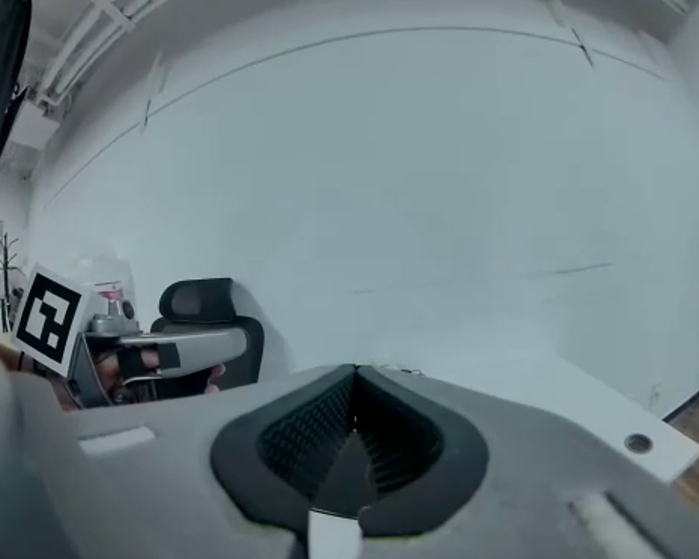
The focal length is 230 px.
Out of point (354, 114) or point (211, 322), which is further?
point (211, 322)

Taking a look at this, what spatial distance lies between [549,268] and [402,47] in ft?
3.334

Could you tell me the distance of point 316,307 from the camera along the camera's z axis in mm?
803

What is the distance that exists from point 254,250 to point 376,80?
0.801 meters

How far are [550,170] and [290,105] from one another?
1.015m

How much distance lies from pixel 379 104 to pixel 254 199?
58.7cm

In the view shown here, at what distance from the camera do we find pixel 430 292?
2.370 ft

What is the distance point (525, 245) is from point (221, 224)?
1.140m

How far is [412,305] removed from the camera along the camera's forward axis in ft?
2.421

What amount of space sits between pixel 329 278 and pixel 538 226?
0.751 m

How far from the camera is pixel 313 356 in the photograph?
82.7cm

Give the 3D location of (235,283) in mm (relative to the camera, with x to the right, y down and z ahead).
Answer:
(-456, 20, 861)

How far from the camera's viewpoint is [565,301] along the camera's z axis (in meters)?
0.627

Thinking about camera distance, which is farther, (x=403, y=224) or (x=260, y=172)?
(x=260, y=172)

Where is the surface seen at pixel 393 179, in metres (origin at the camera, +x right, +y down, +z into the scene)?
(0.145, -0.332, 0.704)

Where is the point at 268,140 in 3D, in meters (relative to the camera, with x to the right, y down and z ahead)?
(-0.323, -0.538, 0.768)

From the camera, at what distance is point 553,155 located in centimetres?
57.7

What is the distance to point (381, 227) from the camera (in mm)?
730

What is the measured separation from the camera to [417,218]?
0.705 metres

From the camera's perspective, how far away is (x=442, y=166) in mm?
667
